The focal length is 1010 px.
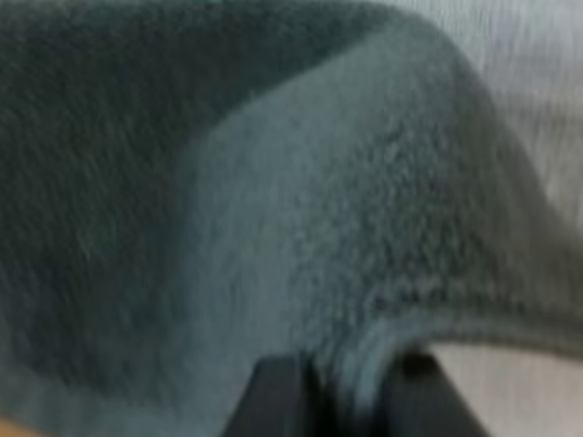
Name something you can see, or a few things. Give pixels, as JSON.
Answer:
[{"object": "towel", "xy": [80, 201]}]

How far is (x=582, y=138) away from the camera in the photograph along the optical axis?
418 mm

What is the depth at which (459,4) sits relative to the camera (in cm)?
45.2

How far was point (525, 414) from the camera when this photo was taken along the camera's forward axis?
41.3 cm

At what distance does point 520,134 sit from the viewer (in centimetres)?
43.0

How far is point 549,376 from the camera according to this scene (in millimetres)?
410
